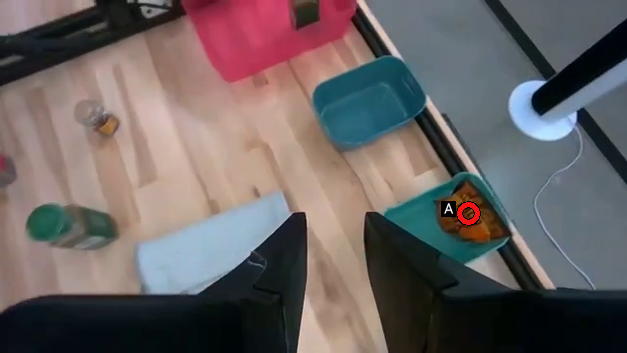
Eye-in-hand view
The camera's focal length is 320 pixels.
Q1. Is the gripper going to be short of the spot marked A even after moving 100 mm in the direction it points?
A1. Yes.

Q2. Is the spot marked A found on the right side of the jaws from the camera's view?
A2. Yes.

